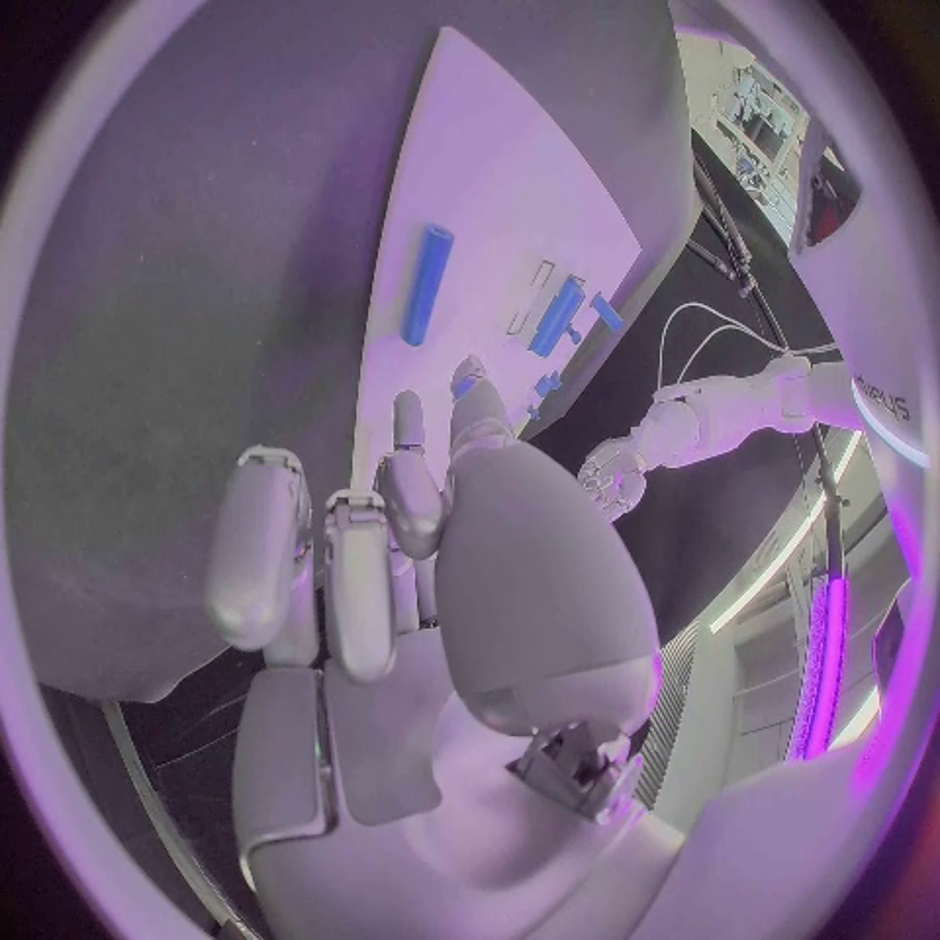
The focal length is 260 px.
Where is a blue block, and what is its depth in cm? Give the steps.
Location: (435, 243)
Endpoints: (407, 342), (441, 227)
Apparent size = √((441 - 407)² + (342 - 227)²) = 120 px
Actual size ≈ 4.9 cm
Depth = focal length × actual size / apparent size = 260 × 4.9 / 120 = 10.6 cm
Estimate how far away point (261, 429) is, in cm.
11.7
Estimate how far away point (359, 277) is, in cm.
10.3
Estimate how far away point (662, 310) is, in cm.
57.9
